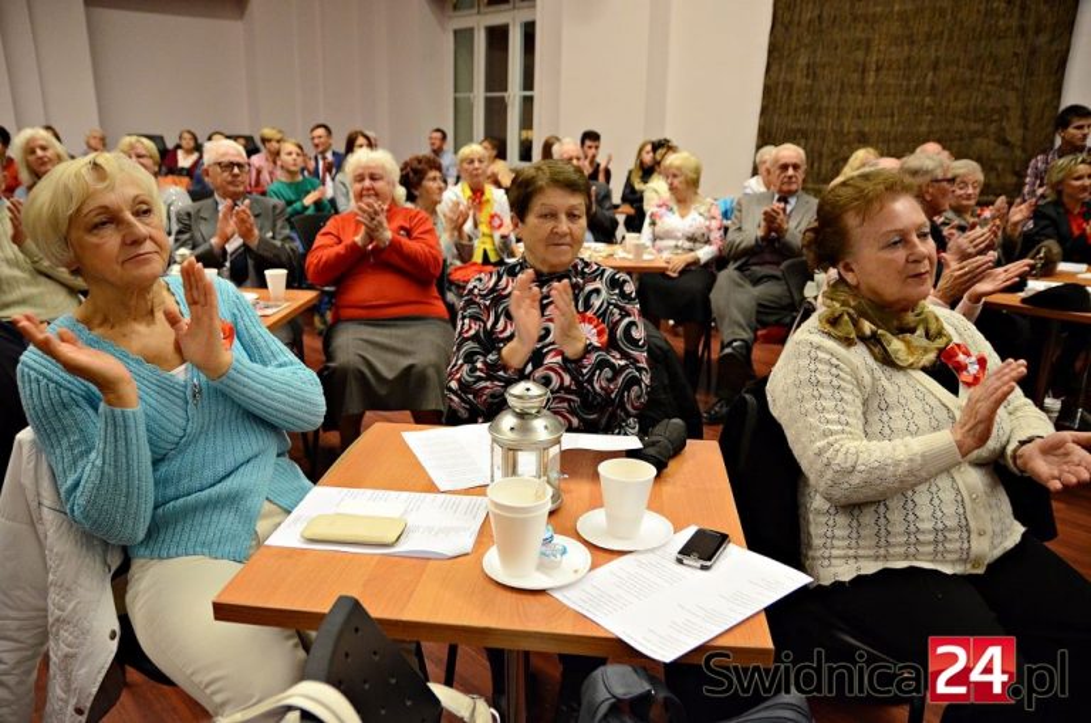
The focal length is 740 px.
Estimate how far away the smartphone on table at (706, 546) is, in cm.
113.4
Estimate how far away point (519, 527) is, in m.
1.038
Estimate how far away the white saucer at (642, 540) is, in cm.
118.8
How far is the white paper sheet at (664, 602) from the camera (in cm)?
103.4
